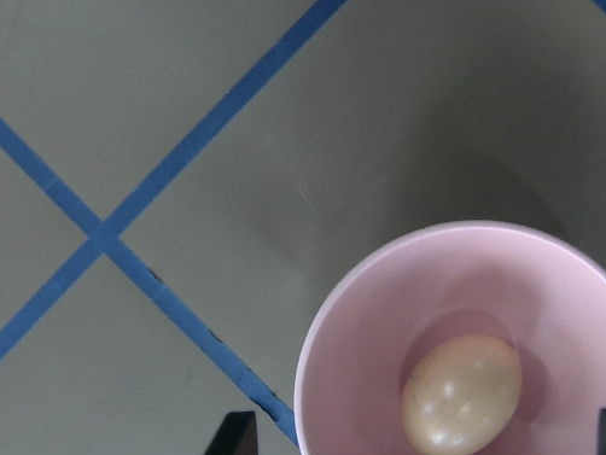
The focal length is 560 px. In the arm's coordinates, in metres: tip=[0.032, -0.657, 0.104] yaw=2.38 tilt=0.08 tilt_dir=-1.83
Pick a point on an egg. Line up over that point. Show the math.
Egg: at (461, 392)
Going straight down, the gripper lands at: (415, 341)
Offset right in the image: about 0.018 m
Offset up in the image: about -0.015 m
Image right, in the arm's axes = (cos(yaw), sin(yaw)) = (cos(2.38), sin(2.38)) = (-0.724, 0.690)
Image up, in the arm's axes = (-sin(yaw), cos(yaw)) = (-0.690, -0.724)
Move = offset right * image right + offset up * image up = 0.018 * (-0.724, 0.690) + (-0.015) * (-0.690, -0.724) = (-0.003, 0.023) m
Target = tip + move = (0.032, -0.657) + (-0.003, 0.023) = (0.029, -0.634) m
Distance to move = sqrt((-0.003)^2 + 0.023^2) = 0.023 m
Lined up to begin with (within 0.02 m)? 0.023 >= 0.02, so no
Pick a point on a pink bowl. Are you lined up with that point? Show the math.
Pink bowl: at (510, 281)
Going straight down, the gripper lands at: (415, 341)
Offset right in the image: about 0.040 m
Offset up in the image: about 0.029 m
Image right, in the arm's axes = (cos(yaw), sin(yaw)) = (cos(2.38), sin(2.38)) = (-0.724, 0.690)
Image up, in the arm's axes = (-sin(yaw), cos(yaw)) = (-0.690, -0.724)
Move = offset right * image right + offset up * image up = 0.040 * (-0.724, 0.690) + 0.029 * (-0.690, -0.724) = (-0.049, 0.007) m
Target = tip + move = (0.032, -0.657) + (-0.049, 0.007) = (-0.017, -0.650) m
Distance to move = sqrt((-0.049)^2 + 0.007^2) = 0.049 m
Lined up (within 0.02 m)? 0.049 >= 0.02, so no
